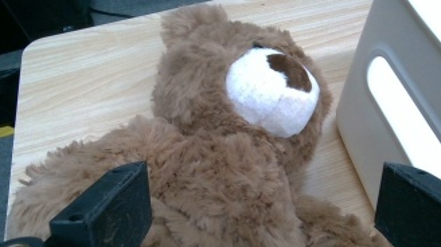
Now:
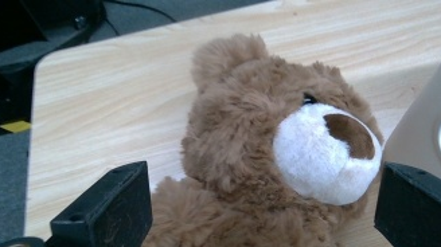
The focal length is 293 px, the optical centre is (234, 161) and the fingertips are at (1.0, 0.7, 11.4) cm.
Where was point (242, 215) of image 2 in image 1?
[199, 139]
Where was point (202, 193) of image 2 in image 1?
[167, 126]
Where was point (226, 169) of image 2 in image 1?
[187, 104]
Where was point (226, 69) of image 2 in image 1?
[190, 29]
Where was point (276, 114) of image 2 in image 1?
[229, 57]
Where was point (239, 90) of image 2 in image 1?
[199, 41]
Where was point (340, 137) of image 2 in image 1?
[279, 69]
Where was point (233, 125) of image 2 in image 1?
[193, 67]
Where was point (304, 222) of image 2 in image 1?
[252, 142]
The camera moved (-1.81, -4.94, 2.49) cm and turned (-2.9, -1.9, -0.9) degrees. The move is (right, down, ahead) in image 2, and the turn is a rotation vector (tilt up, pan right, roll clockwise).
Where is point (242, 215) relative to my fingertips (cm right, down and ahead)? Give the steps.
Match in image 1: (199, 139)
Lens distortion: small
Without the rotation = (199, 139) rotated by (2.9, 1.9, 0.9) degrees = (209, 124)
Parallax in y = 124 − 215 = -91 px
Pixels from centre = 124 − 161 = -37 px
Depth = (focal length × move down − pixels from centre × move ahead) / parallax = (293 × (-4.94) − (-37) × 2.49) / (-91) = (-1447.42 − (-92.13)) / (-91) = -1355.29 / (-91) = 14.9 cm
Right of the camera = (x − centre x) × depth / focal length = (242 − 234) × 14.9 / 293 = 0.4 cm
Down from the camera = (y − centre y) × depth / focal length = (215 − 161) × 14.9 / 293 = 2.7 cm
Offset = (right, down, depth) − fingertips = (0.4, 2.7, 14.9) − (1.0, 0.7, 11.4) = (-0.6, 2.0, 3.5) cm
Between the fingers? no
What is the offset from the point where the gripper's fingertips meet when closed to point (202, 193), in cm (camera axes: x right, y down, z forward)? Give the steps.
Match in image 1: (167, 126)
Lens distortion: small
Without the rotation = (167, 126) rotated by (2.9, 1.9, 0.9) degrees = (177, 110)
Parallax in y = 110 − 193 = -83 px
Pixels from centre = 110 − 161 = -51 px
Depth = (focal length × move down − pixels from centre × move ahead) / parallax = (293 × (-4.94) − (-51) × 2.49) / (-83) = (-1447.42 − (-126.99)) / (-83) = -1320.43 / (-83) = 15.9 cm
Right of the camera = (x − centre x) × depth / focal length = (202 − 234) × 15.9 / 293 = -1.7 cm
Down from the camera = (y − centre y) × depth / focal length = (193 − 161) × 15.9 / 293 = 1.7 cm
Offset = (right, down, depth) − fingertips = (-1.7, 1.7, 15.9) − (1.0, 0.7, 11.4) = (-2.7, 1.0, 4.5) cm
Between the fingers? no
